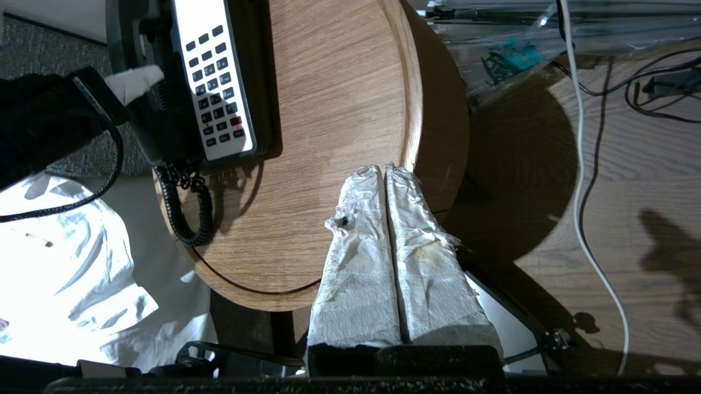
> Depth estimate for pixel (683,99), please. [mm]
638 millimetres
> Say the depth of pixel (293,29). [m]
0.35 metres
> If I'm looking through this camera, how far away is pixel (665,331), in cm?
69 centimetres
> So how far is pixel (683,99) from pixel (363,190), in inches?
32 inches
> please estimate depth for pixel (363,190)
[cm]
11 centimetres
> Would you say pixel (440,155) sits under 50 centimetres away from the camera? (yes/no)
Yes
